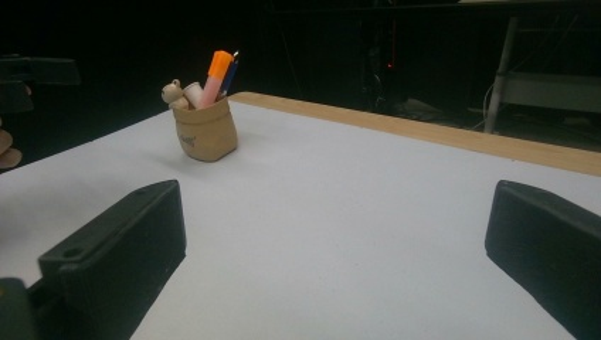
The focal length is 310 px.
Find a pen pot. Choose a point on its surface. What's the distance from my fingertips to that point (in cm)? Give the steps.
Where the fingertips would meet: pixel (324, 187), depth ≈ 11.2 cm
Pen pot: pixel (206, 126), depth ≈ 40.0 cm
Forward = object depth - fingertip depth = 40.0 - 11.2 = 28.8 cm
Right of the fingertips ≈ -13.1 cm
Down from the fingertips ≈ -6.2 cm
Distance = √(forward² + right² + down²) = √(28.8² + (-13.1)² + (-6.2)²) = 32.2 cm
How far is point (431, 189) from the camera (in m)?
0.322
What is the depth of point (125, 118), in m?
0.901
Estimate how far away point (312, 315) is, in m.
0.216
